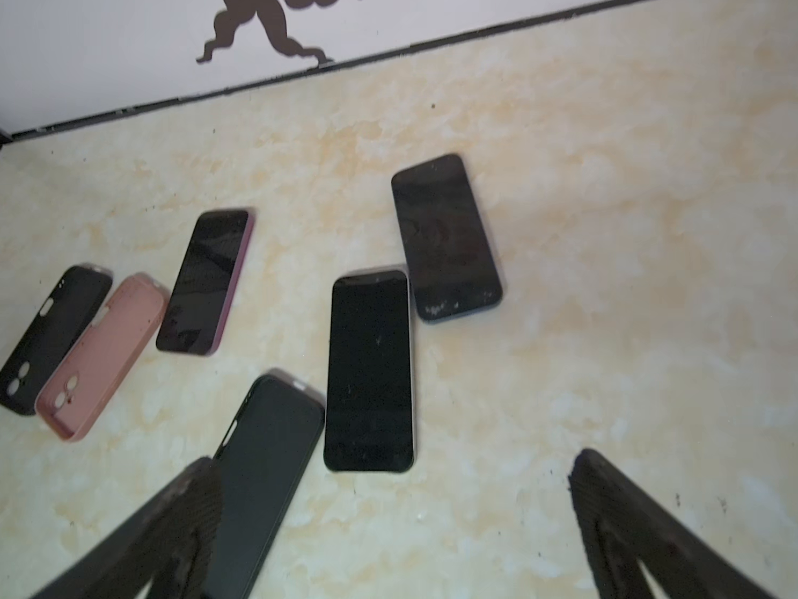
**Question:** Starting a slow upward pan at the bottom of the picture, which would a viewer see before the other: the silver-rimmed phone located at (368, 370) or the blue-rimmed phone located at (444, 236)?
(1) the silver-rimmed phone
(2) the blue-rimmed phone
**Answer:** (1) the silver-rimmed phone

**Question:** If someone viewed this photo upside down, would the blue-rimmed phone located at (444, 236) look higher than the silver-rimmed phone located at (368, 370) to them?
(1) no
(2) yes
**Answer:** (1) no

